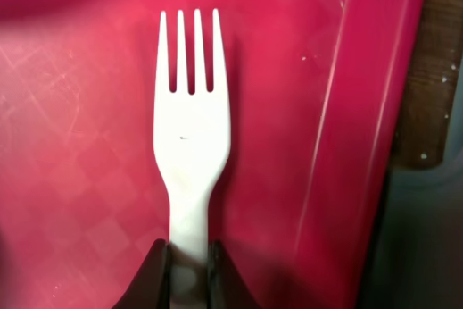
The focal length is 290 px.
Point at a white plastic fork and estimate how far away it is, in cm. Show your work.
Pixel: (193, 134)
Endpoints: (156, 158), (227, 158)
Apparent span = 227 - 156 = 71 px
True span ≈ 2.2 cm
Distance from the camera = focal length × true span / apparent span = 290 × 2.2 / 71 = 9.0 cm
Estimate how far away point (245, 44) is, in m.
0.099
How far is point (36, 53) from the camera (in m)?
0.101
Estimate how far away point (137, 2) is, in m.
0.100
